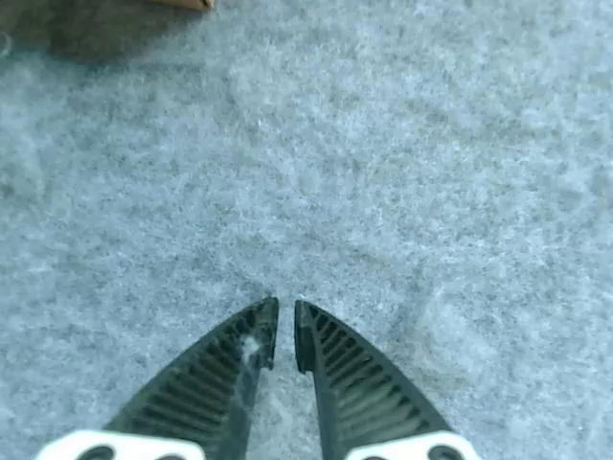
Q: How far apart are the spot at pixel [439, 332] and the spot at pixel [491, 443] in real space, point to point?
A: 3.6 centimeters
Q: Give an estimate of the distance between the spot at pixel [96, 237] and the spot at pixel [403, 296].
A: 9.7 centimeters
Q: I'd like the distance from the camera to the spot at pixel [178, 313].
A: 13.2 centimeters
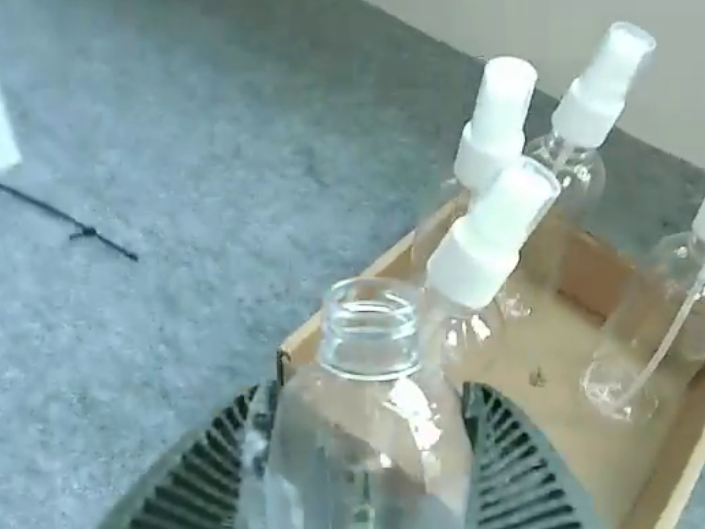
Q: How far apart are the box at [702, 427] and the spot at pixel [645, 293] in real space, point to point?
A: 5.9 centimeters
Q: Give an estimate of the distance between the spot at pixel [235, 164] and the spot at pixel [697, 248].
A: 26.4 centimeters
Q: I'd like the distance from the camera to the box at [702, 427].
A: 23.7 centimeters
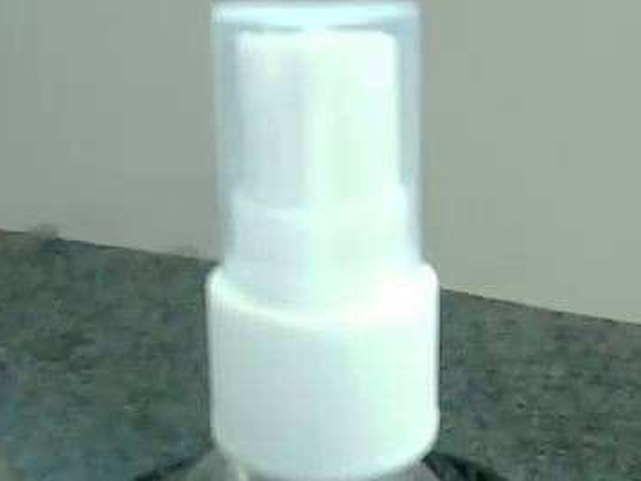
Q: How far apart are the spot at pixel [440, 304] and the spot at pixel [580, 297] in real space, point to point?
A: 5.1 centimeters
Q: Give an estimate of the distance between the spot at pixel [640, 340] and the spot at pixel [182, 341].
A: 16.4 centimeters
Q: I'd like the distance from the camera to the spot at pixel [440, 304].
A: 30.4 centimeters
